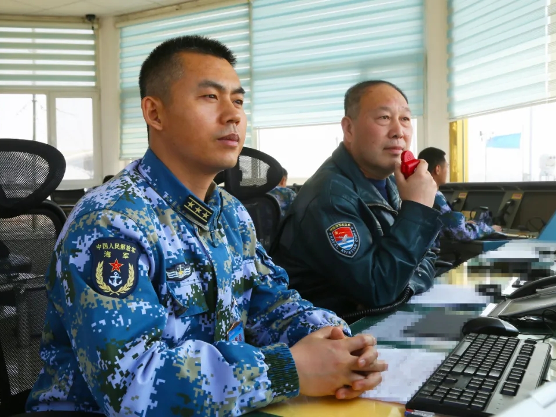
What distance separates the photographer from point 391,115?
177cm

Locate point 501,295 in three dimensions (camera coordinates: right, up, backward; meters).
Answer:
(0.61, -0.24, -1.44)

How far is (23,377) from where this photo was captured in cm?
124

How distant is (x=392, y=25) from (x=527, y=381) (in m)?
4.32

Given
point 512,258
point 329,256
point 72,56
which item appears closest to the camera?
point 329,256

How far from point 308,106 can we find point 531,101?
2117 millimetres

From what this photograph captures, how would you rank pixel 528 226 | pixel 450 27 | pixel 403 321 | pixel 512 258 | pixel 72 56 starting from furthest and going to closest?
pixel 72 56, pixel 450 27, pixel 528 226, pixel 512 258, pixel 403 321

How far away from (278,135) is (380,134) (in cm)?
378

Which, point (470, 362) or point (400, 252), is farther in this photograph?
point (400, 252)

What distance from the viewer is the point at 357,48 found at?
4865 millimetres

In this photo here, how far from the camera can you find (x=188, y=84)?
1049 millimetres

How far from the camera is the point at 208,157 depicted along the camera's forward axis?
1.03m

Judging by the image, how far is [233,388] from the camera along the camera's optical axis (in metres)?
0.75

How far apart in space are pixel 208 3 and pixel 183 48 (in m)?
4.93

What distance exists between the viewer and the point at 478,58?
4111 millimetres

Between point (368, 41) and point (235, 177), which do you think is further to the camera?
point (368, 41)

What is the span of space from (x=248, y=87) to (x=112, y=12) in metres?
1.89

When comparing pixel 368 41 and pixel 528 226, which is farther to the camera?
pixel 368 41

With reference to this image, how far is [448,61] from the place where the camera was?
4.40 metres

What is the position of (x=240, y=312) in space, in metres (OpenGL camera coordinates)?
(-0.08, -0.22, -1.13)

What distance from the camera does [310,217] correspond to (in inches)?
62.4

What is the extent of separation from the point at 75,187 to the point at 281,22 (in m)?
3.10

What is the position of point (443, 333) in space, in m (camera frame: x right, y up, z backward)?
(0.36, -0.27, -1.14)
